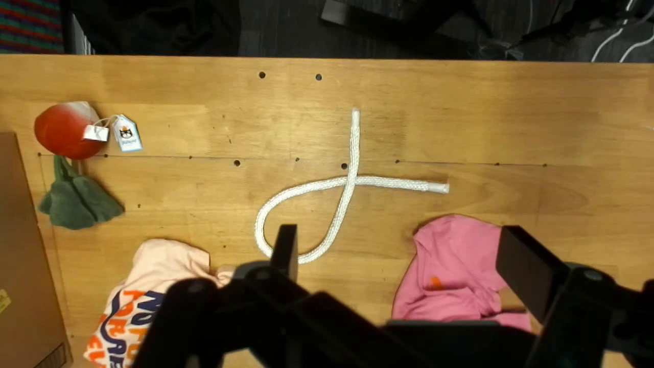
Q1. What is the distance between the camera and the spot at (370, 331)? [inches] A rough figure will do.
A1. approximately 3 inches

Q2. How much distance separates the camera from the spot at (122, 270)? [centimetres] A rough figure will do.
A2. approximately 61 centimetres

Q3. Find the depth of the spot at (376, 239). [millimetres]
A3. approximately 578 millimetres

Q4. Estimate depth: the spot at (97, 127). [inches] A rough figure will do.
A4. approximately 20 inches

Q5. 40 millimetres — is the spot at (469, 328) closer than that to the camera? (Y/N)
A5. N

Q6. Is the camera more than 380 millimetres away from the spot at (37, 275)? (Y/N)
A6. Y

